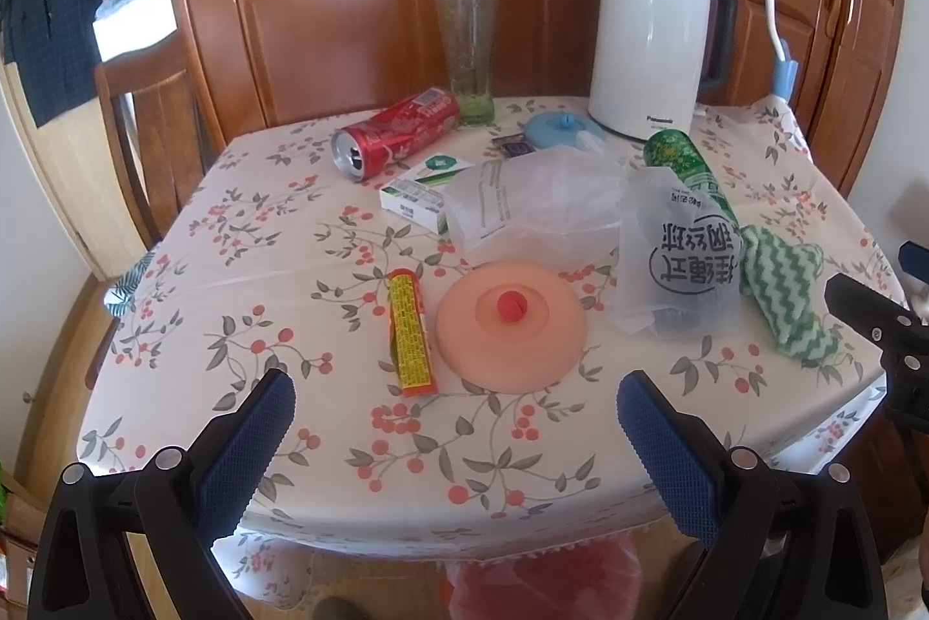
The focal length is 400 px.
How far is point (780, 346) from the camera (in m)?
0.211
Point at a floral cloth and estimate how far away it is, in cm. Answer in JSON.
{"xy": [268, 272], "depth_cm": 29.9}
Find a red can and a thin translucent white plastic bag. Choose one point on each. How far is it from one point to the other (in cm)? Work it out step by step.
Red can: at (364, 147), depth ≈ 34.9 cm
Thin translucent white plastic bag: at (548, 208), depth ≈ 23.7 cm
Difference across the image ≈ 16.0 cm
Depth difference = 34.9 - 23.7 = 11.2 cm
Straight-line distance = √(difference across the image² + depth difference²) = √(16.0² + 11.2²) = 19.5 cm
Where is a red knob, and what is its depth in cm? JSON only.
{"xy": [511, 304], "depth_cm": 23.7}
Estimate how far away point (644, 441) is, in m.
0.087
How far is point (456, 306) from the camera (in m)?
0.251
